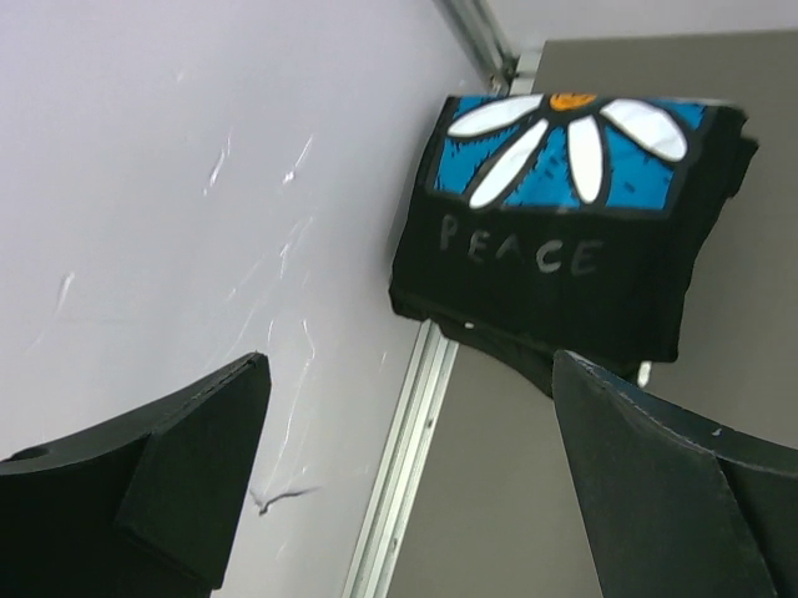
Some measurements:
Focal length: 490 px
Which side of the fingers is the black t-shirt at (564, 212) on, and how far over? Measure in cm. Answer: I'd say 11.6 cm to the right.
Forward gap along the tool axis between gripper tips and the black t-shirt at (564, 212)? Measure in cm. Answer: The black t-shirt at (564, 212) is 20.4 cm ahead.
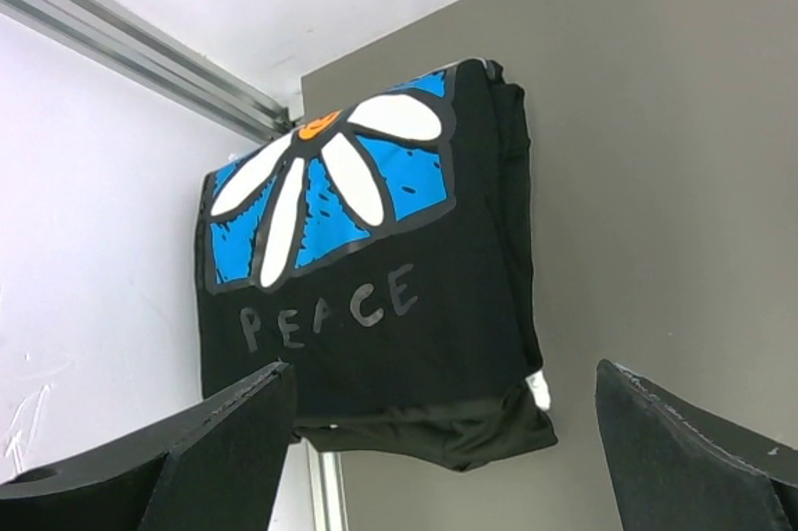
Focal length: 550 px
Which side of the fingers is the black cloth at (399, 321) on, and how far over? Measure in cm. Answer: I'd say 2.5 cm to the left.
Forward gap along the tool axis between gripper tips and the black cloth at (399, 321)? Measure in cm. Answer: The black cloth at (399, 321) is 11.4 cm ahead.
